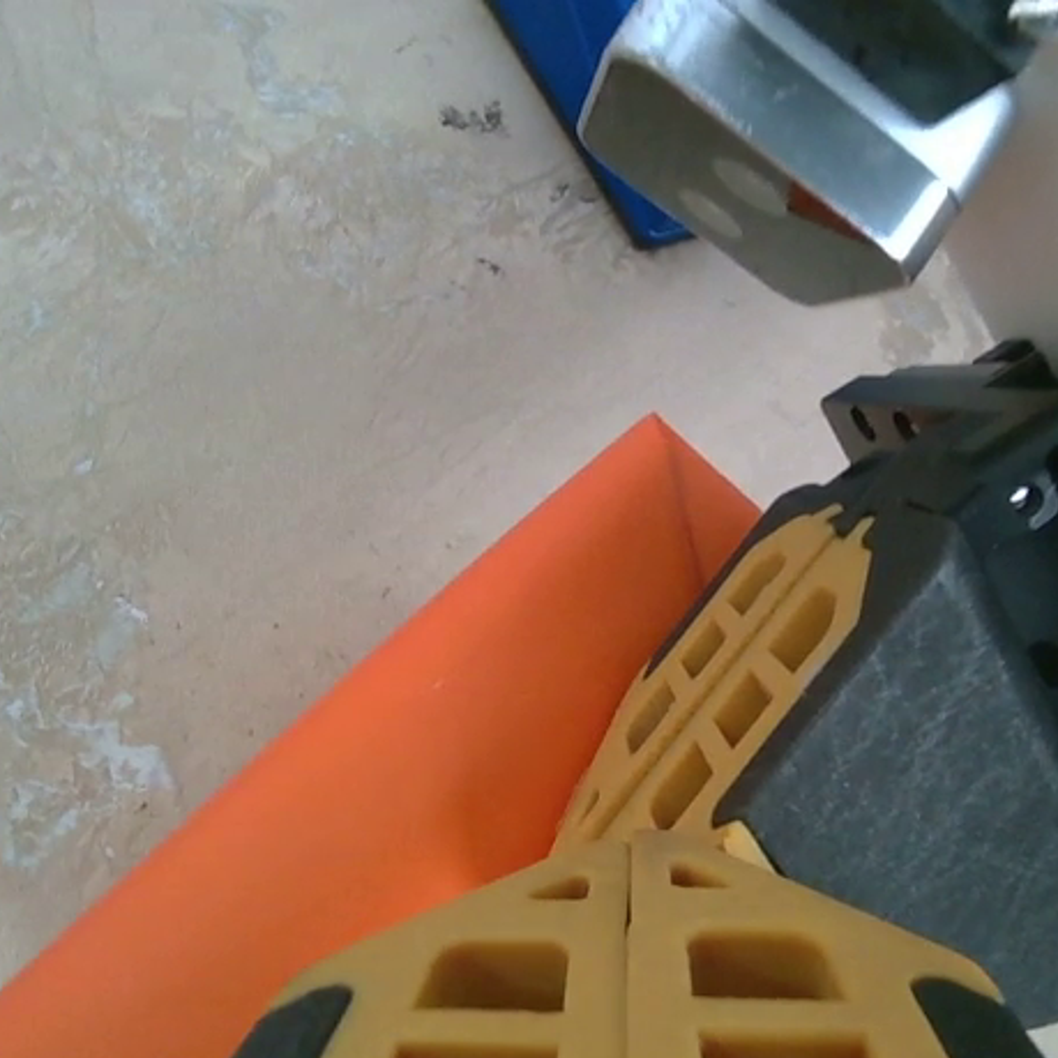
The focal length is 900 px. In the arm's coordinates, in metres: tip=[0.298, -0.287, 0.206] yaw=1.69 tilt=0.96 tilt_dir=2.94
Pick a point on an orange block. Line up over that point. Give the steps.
Orange block: at (427, 777)
Where the gripper would land: (351, 925)
Offset right in the picture ≈ -0.014 m (measured in the arm's xy plane; from this camera angle, the point appears right of the landing spot)
Offset up in the picture ≈ 0.015 m
Picture right, in the arm's axes = (cos(yaw), sin(yaw)) = (cos(1.69), sin(1.69)) = (-0.119, 0.993)
Picture up, in the arm's axes = (-sin(yaw), cos(yaw)) = (-0.993, -0.119)
Move = offset right * picture right + offset up * picture up = -0.014 * (-0.119, 0.993) + 0.015 * (-0.993, -0.119) = (-0.013, -0.016) m
Goal = tip + move = (0.298, -0.287) + (-0.013, -0.016) = (0.285, -0.303) m
Length of the move = sqrt((-0.013)^2 + (-0.016)^2) = 0.021 m
Lined up before moving (within 0.02 m)? 0.021 >= 0.02, so no
